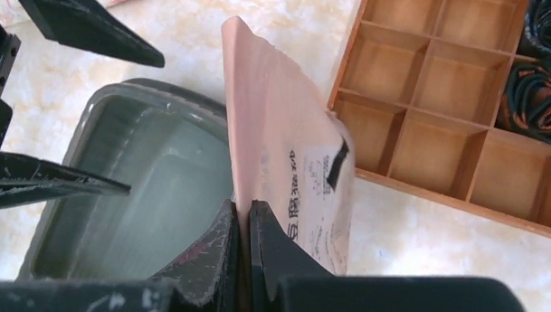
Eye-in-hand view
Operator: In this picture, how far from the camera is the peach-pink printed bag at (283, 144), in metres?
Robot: Approximately 0.19 m.
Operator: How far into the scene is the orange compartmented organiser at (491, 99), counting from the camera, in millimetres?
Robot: Approximately 443 mm.
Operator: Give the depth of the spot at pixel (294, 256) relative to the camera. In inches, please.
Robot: Approximately 4 in.
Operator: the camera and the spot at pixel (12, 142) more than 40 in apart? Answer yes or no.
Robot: No.
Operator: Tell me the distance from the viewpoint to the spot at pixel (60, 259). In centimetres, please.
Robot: Approximately 51 cm.
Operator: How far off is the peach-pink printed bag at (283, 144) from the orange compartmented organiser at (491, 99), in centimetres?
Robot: Approximately 36 cm.
